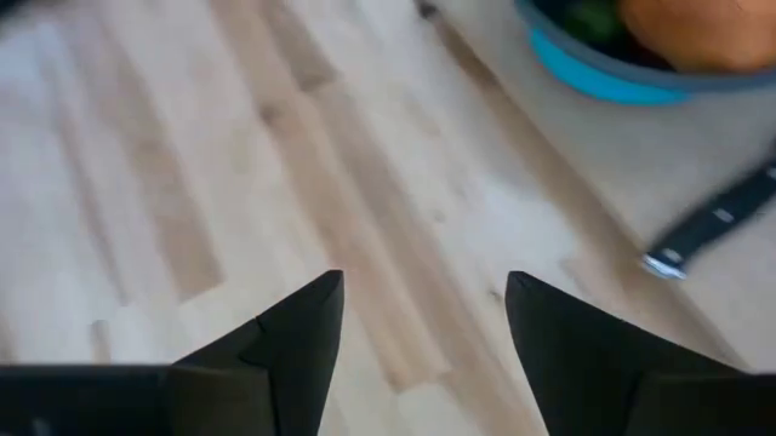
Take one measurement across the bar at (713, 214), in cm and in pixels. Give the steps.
Actual size ≈ 2.1 cm
Edges: (703, 203), (728, 231)
Apparent size = √((728 − 703)² + (231 − 203)²) = 38 px
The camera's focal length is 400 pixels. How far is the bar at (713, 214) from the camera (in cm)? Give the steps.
Depth = focal length × actual size ÷ apparent size = 400 × 2.1 ÷ 38 = 22.1 cm
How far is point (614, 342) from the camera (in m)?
0.07
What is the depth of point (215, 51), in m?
0.38
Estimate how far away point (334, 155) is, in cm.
33.8
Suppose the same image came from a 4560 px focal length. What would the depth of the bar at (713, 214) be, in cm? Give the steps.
Depth = focal length × actual size ÷ apparent size = 4560 × 2.1 ÷ 38 = 252.0 cm
